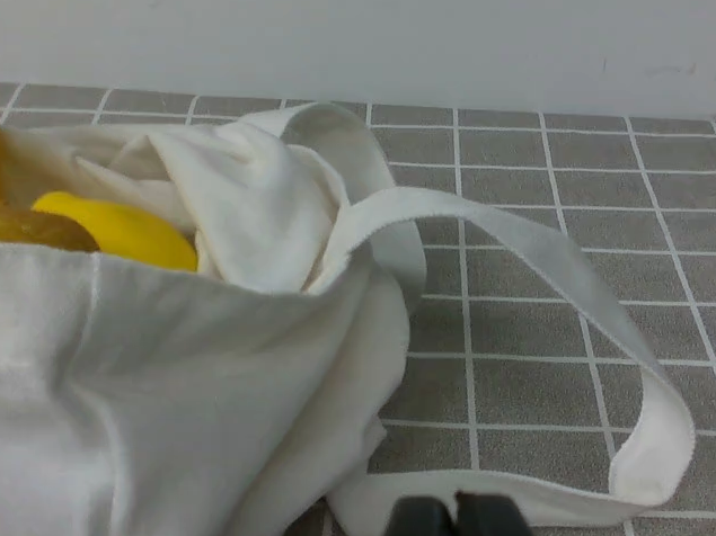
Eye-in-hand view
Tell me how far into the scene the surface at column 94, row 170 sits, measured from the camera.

354mm

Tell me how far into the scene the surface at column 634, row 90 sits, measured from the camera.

592mm

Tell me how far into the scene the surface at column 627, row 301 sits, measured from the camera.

444mm

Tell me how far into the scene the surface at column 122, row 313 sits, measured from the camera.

261mm

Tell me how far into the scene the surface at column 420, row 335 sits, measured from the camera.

418mm

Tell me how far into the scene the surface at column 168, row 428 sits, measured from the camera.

267mm

